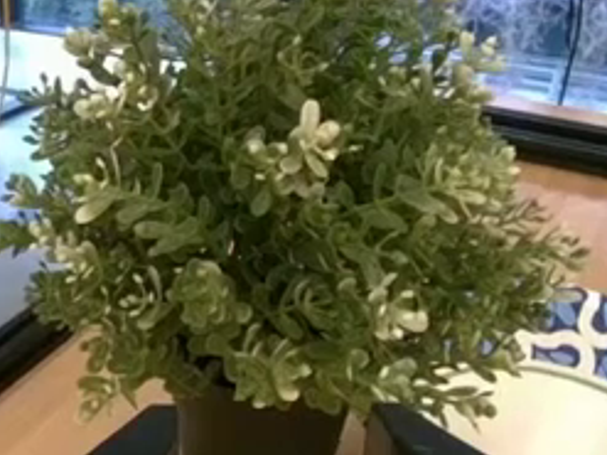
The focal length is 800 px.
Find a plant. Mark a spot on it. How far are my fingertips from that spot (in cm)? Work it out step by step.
Where the fingertips would meet: pixel (277, 439), depth ≈ 11.0 cm
Plant: pixel (286, 195), depth ≈ 23.0 cm
Forward = object depth − fingertip depth = 23.0 − 11.0 = 12.0 cm
Right of the fingertips ≈ 1.4 cm
Down from the fingertips ≈ -4.9 cm
Distance = √(forward² + right² + down²) = √(12.0² + 1.4² + (-4.9)²) = 13.0 cm
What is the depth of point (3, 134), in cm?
295.8
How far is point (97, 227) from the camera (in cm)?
26.6
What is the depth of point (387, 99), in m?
0.24
